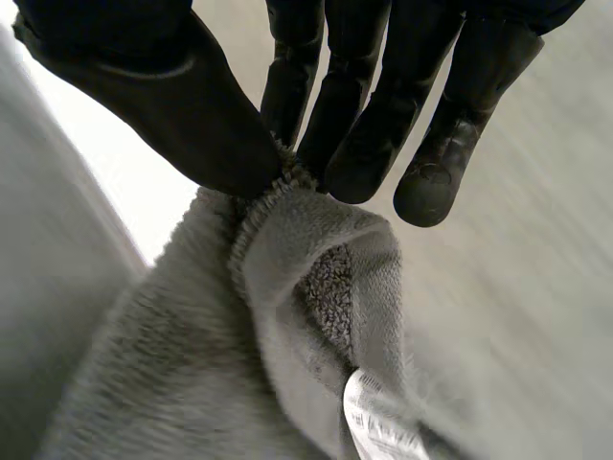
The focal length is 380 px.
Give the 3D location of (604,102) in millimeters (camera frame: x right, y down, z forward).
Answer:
(393, -163, 487)

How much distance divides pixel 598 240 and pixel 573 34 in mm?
276

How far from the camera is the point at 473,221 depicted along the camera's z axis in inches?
22.17

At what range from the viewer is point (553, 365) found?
0.53m

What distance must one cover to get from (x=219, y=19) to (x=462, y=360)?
75.2 centimetres

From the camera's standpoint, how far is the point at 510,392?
21.88 inches

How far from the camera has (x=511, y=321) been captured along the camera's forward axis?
55.0 cm

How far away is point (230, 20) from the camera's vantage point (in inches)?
28.41

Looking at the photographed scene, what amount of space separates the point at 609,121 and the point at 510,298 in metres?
0.27

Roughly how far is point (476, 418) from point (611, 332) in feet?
0.74

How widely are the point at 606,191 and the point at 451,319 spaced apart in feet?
0.89

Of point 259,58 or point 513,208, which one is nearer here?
point 513,208

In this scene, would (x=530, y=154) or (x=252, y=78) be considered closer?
(x=530, y=154)

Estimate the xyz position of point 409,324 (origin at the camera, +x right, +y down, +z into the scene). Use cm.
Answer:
(17.3, 15.9, 61.3)

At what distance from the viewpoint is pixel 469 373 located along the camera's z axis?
0.58 meters

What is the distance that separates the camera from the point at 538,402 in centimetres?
54.1

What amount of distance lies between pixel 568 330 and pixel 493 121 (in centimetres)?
31.2

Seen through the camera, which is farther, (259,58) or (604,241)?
(259,58)

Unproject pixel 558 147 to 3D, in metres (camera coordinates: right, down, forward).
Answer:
(0.350, -0.109, 0.512)

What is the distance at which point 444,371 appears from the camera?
594 mm

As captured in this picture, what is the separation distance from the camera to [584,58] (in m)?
0.49
